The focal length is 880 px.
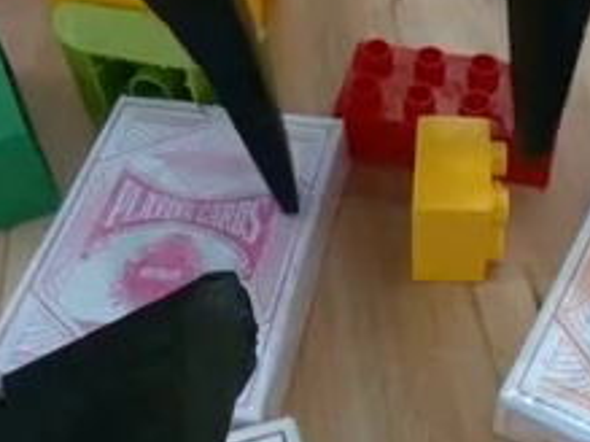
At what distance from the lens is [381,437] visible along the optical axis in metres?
0.21

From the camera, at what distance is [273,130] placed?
0.21 m

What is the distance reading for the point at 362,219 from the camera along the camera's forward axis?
0.25m

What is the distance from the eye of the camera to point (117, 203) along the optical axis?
0.24 meters

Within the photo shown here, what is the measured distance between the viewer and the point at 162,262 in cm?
22.5

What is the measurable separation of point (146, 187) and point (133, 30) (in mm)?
52

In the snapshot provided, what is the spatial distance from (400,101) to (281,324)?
7.9 cm

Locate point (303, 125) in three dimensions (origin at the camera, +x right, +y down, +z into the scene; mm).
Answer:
(3, -27, 249)

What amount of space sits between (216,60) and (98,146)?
6.2 cm

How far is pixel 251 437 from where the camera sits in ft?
0.64

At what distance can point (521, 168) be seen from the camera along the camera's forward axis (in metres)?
0.25

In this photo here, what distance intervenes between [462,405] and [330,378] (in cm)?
3.3

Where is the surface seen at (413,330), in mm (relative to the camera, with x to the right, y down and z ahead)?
(31, 28, 227)

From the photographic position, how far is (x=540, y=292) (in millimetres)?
229

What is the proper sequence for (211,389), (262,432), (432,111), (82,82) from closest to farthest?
(211,389) → (262,432) → (432,111) → (82,82)

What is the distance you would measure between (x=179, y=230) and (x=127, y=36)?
0.07 m

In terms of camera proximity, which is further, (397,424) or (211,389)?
(397,424)

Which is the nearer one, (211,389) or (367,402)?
(211,389)

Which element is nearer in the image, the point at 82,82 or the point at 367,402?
the point at 367,402

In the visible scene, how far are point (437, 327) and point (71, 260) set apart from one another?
0.09m

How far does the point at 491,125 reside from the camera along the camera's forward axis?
241 mm

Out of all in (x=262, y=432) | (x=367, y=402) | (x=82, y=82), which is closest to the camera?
(x=262, y=432)

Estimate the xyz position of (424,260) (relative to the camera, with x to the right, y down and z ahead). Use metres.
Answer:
(0.034, 0.010, 0.227)
